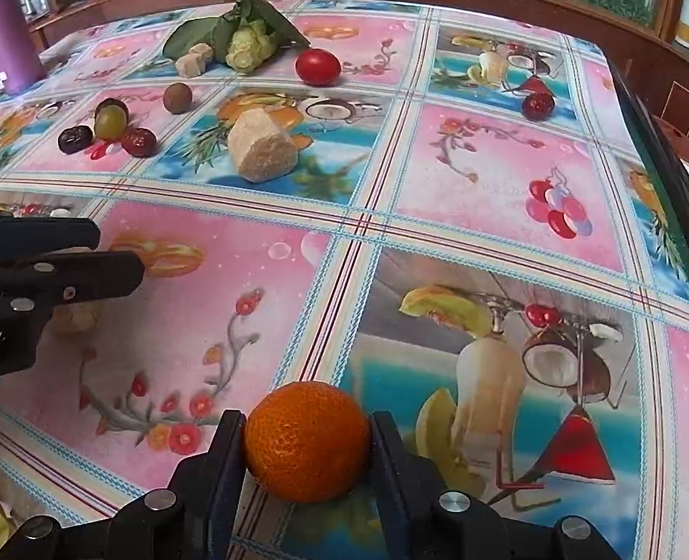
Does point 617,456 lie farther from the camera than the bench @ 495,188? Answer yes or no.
No
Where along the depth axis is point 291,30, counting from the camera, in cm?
Around 30.5 centimetres
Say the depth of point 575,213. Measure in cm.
Around 20.2 centimetres
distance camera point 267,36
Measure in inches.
Around 11.8 inches
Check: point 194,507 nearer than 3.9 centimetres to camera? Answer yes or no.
No
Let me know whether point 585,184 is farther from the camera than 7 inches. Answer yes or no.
Yes
